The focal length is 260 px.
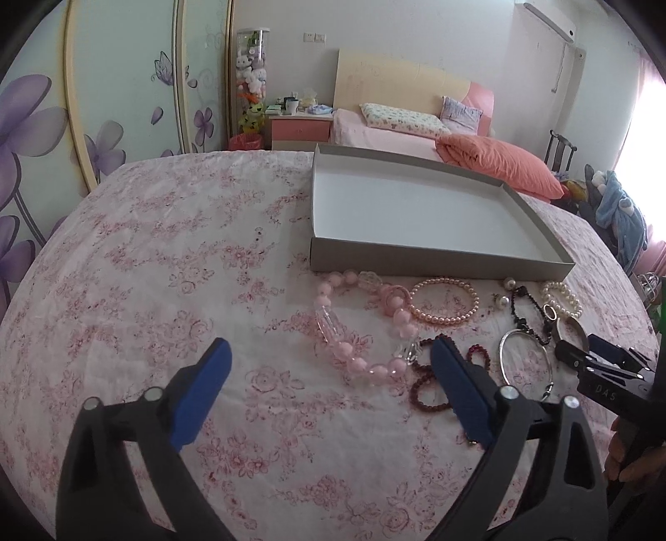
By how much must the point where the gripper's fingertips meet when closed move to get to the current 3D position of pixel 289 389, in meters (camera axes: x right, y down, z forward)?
(-0.025, 0.035, 0.008)

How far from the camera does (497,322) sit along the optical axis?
188 millimetres

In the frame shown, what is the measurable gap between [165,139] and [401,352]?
1.418 meters

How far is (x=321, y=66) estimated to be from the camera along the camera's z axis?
157.9cm

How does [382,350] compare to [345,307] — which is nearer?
[382,350]

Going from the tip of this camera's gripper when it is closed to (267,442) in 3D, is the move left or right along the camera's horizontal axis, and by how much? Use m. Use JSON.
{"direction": "left", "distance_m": 0.035}

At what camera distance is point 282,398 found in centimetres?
13.5

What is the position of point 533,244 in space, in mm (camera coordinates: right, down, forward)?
(292, -39, 286)

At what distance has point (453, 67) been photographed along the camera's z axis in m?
1.518

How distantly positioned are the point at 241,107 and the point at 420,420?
2.232 meters

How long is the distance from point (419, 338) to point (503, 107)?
284.9 centimetres

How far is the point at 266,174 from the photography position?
12.53 inches

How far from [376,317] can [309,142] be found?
1876 millimetres

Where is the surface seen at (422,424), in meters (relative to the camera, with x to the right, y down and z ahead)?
(0.055, 0.094, 0.129)

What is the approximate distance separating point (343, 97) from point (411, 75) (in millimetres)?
623

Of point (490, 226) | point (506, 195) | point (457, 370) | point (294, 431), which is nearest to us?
point (457, 370)

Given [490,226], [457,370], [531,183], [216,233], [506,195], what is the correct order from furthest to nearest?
[531,183], [506,195], [490,226], [216,233], [457,370]

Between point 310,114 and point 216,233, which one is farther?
point 310,114

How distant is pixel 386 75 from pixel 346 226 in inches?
82.12

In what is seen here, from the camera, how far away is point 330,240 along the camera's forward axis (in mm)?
180

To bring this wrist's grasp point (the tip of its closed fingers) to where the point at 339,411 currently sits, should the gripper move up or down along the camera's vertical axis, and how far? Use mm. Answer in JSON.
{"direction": "down", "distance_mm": 47}

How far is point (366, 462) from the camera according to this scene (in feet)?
0.368

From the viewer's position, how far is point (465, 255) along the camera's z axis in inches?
7.57

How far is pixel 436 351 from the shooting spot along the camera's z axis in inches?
4.15

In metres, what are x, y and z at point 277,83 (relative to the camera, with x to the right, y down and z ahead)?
(-0.453, -1.551, 1.657)

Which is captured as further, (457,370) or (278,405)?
(278,405)

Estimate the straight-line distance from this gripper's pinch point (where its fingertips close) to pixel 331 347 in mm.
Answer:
32
